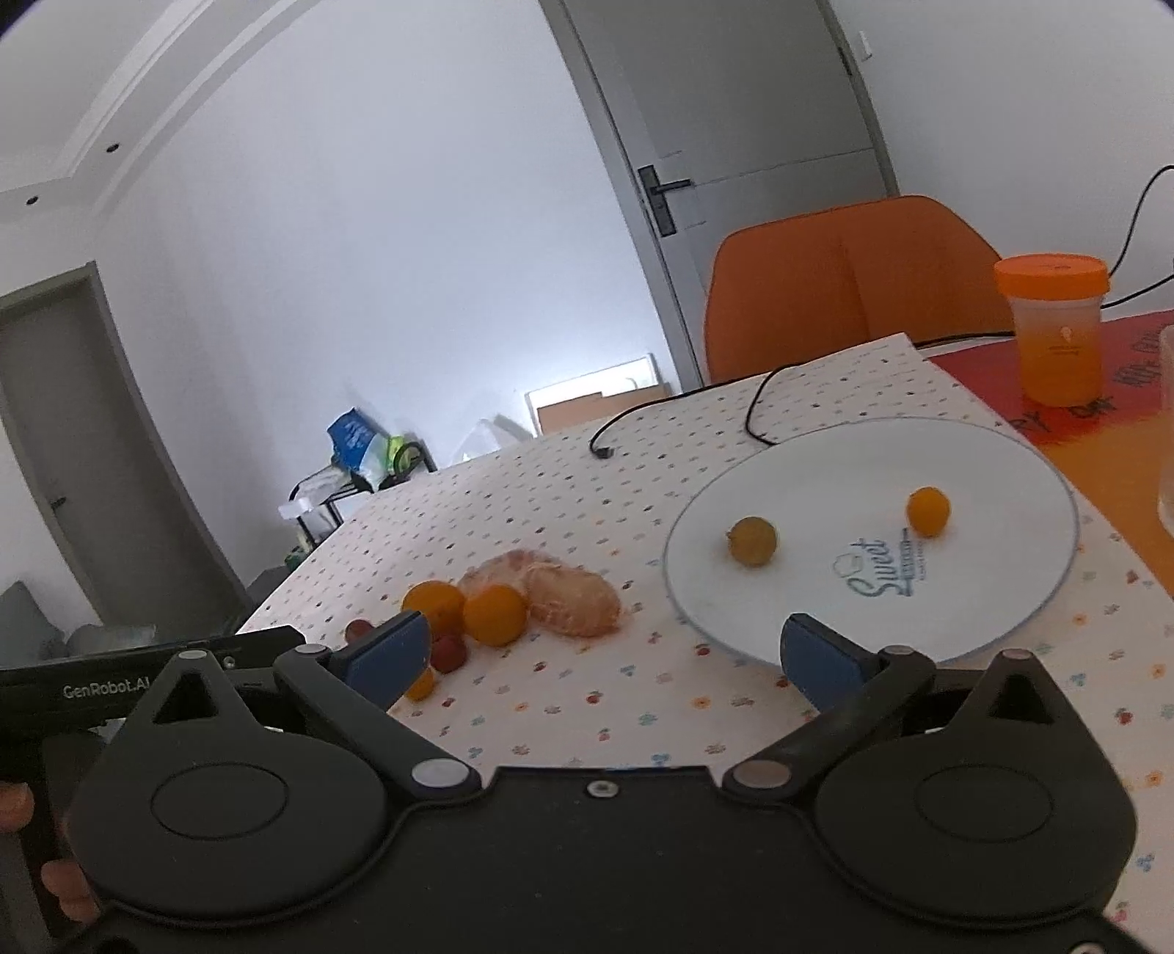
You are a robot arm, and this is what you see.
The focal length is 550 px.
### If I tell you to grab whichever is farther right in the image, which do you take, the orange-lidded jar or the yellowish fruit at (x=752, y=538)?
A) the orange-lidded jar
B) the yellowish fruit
A

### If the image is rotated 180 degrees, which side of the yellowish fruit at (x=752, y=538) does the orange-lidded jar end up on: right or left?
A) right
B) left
B

